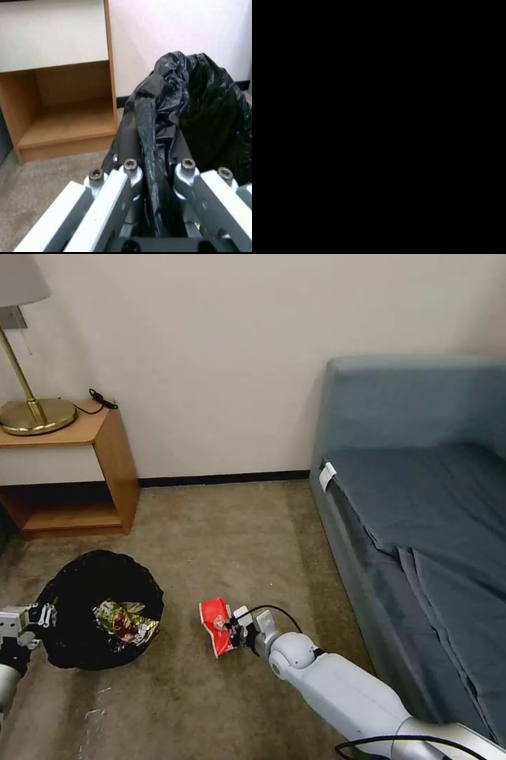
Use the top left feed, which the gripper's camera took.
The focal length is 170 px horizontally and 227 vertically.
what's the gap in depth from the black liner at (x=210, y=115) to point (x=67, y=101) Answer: 708 mm
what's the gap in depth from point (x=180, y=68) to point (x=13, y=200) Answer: 393 mm
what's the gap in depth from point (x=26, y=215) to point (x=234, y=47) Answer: 430 mm
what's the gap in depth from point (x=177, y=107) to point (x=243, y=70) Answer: 858 mm
